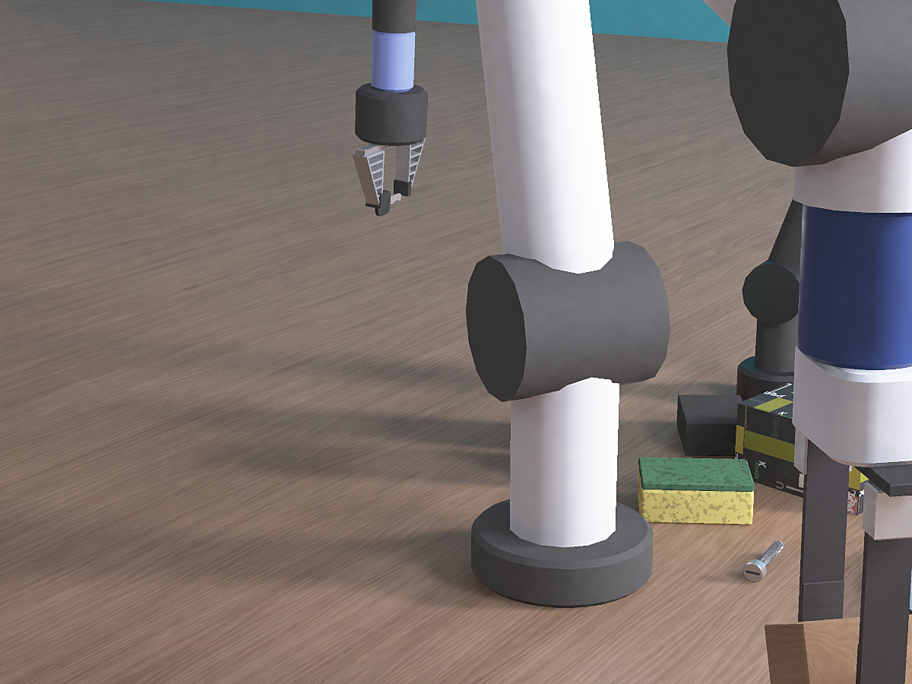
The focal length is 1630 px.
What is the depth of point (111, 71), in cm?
373.5
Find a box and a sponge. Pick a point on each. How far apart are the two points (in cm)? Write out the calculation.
Box: at (707, 424), depth ≈ 138.8 cm
Sponge: at (695, 491), depth ≈ 124.9 cm
Difference in the image plane ≈ 5.4 cm
Depth difference = 138.8 − 124.9 = 13.9 cm
Total distance = √(difference in the image plane² + depth difference²) = √(5.4² + 13.9²) = 14.9 cm
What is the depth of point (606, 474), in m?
1.130
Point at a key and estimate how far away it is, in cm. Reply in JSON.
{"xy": [387, 202], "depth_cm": 168.2}
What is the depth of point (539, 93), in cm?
108.0
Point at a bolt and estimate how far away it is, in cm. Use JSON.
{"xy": [759, 565], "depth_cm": 115.4}
